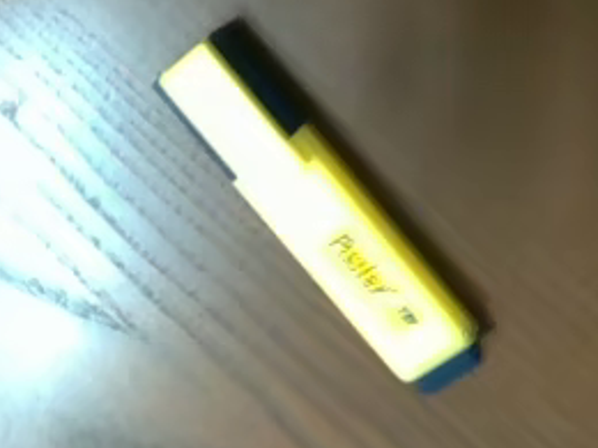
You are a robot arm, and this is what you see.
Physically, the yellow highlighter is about 4.6 in in length.
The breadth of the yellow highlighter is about 1.0 in.
